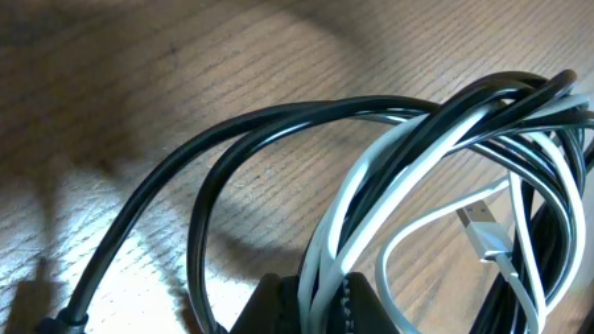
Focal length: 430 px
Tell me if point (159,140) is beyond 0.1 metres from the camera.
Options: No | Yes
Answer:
Yes
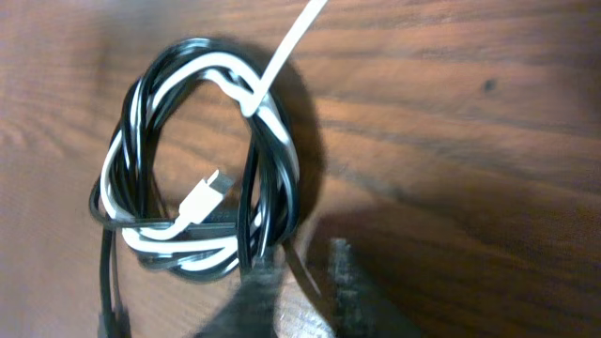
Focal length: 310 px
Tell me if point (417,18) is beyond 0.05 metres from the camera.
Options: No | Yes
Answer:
Yes
